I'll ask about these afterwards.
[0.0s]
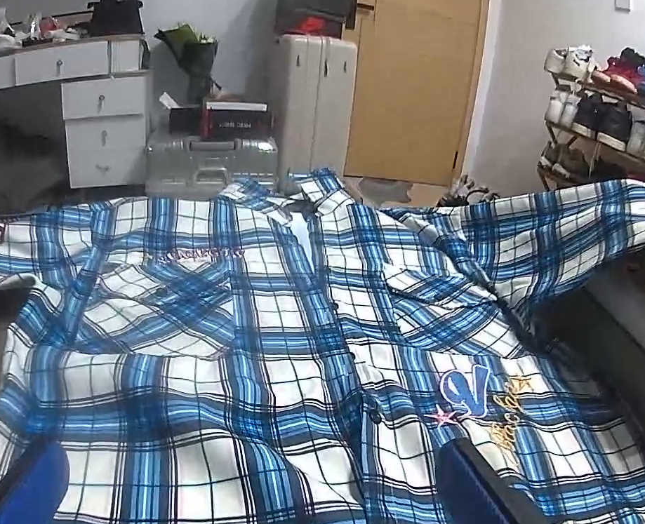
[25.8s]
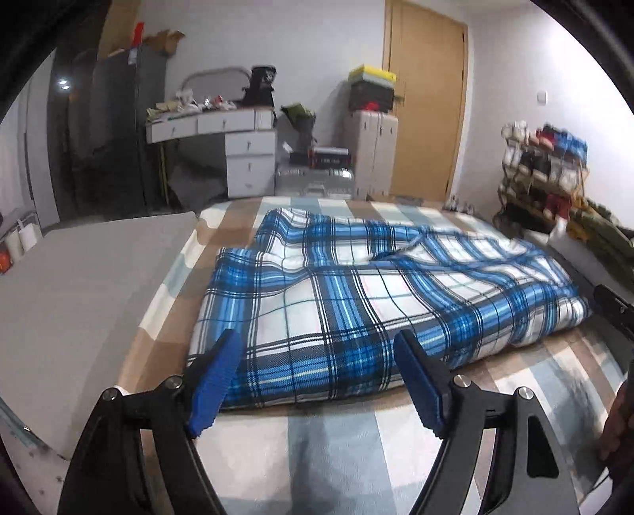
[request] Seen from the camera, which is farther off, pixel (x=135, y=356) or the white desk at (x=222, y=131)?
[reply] the white desk at (x=222, y=131)
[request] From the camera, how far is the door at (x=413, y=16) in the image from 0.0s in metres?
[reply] 2.01 metres
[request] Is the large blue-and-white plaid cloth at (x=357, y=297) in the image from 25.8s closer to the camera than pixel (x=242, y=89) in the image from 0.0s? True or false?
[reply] true
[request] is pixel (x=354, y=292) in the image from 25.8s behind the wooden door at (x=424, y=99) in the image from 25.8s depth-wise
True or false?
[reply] false
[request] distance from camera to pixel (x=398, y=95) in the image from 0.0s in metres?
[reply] 2.20 metres
